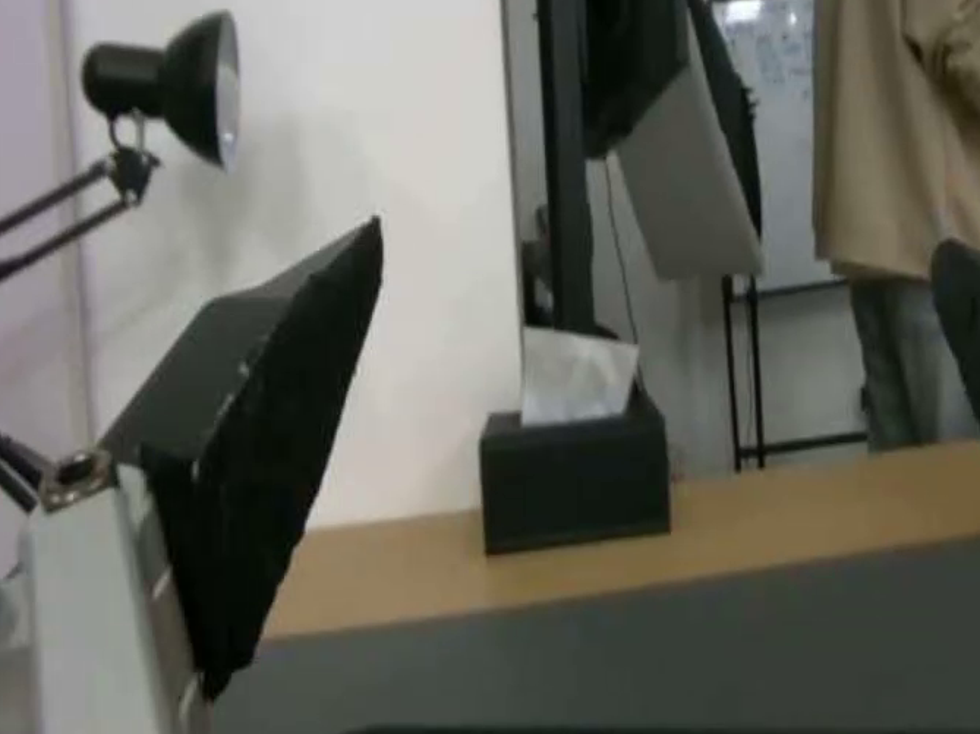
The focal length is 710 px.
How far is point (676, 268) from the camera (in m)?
2.23
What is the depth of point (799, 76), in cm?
297.9
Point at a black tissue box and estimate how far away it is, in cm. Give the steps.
Location: (564, 484)
Endpoints: (483, 483), (667, 459)
Span in pixels = sqrt((667 - 483)^2 + (483 - 459)^2) = 186 px
Real span ≈ 19.6 cm
Distance = focal length * real span / span in pixels = 710 * 19.6 / 186 = 74.8 cm
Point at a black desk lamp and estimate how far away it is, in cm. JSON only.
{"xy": [183, 84], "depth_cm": 69.7}
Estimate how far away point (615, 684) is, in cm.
50.3
